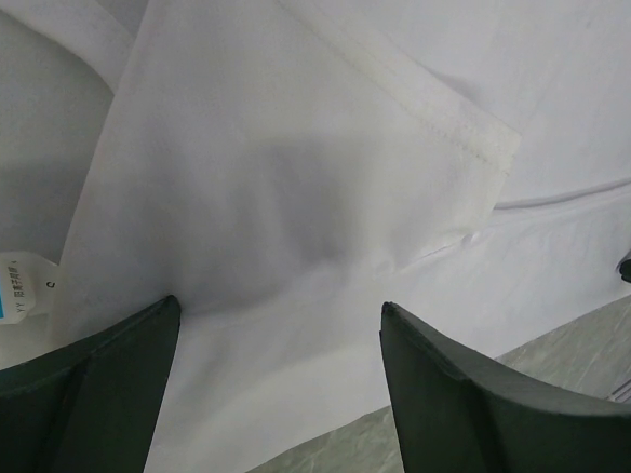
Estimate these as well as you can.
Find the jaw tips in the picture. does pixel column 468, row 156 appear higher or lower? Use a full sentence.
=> Pixel column 468, row 156 is higher in the picture.
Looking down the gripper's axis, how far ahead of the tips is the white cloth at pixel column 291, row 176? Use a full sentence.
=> Along the tool axis, the white cloth at pixel column 291, row 176 sits beyond the tool tip by 4.0 centimeters.
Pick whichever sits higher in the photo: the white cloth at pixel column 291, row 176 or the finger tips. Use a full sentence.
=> The white cloth at pixel column 291, row 176 is higher in the photo.
